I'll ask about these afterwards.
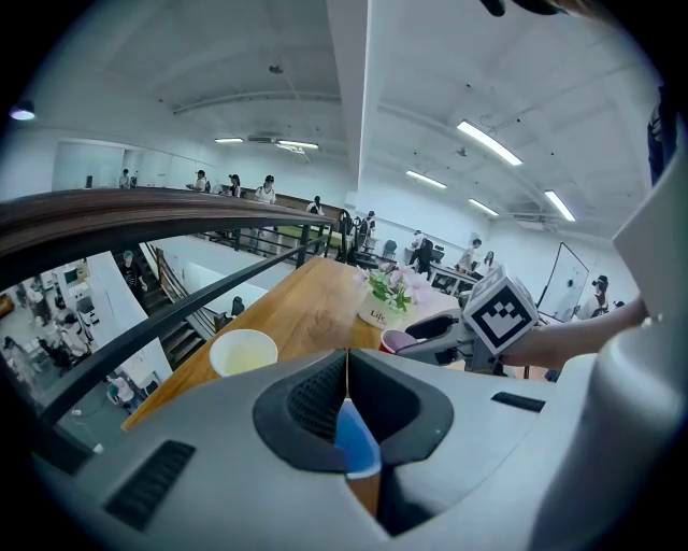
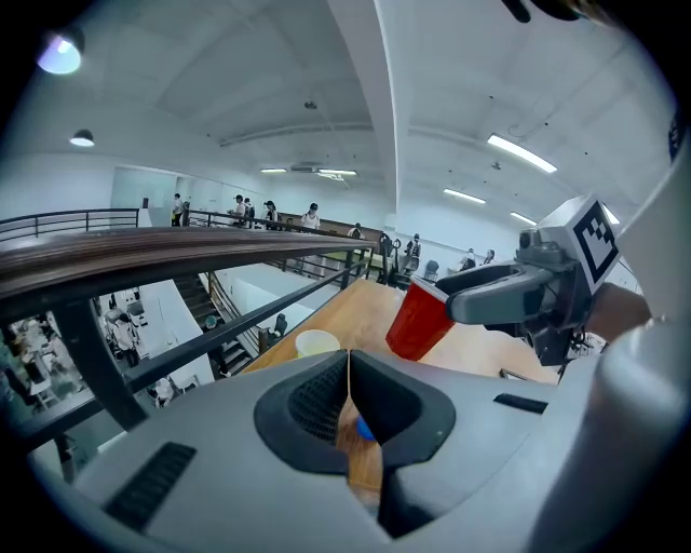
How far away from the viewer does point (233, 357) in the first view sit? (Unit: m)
0.158 m.

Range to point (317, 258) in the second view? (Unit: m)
3.028 m.

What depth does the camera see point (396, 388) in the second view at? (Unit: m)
0.065 m.

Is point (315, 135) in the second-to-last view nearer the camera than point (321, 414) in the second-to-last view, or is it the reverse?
Point (321, 414) in the second-to-last view.

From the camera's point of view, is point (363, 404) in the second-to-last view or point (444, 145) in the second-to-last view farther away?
Point (444, 145) in the second-to-last view.

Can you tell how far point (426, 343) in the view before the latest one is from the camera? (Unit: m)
0.202 m.

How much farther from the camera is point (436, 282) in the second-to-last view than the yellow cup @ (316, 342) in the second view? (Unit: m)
2.742 m.

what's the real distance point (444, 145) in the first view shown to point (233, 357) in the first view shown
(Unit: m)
4.773 m.

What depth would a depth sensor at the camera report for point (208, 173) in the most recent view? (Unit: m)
3.785 m.

